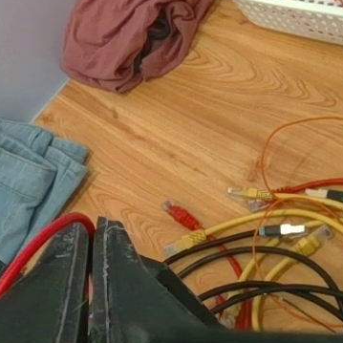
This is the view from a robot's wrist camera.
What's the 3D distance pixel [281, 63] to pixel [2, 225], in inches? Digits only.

14.5

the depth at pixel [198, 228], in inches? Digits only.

24.8

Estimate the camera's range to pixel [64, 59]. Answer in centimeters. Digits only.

84.0

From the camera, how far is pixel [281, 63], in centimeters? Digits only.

69.9

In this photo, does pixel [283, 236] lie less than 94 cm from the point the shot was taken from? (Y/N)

Y

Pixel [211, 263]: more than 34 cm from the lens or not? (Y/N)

Y

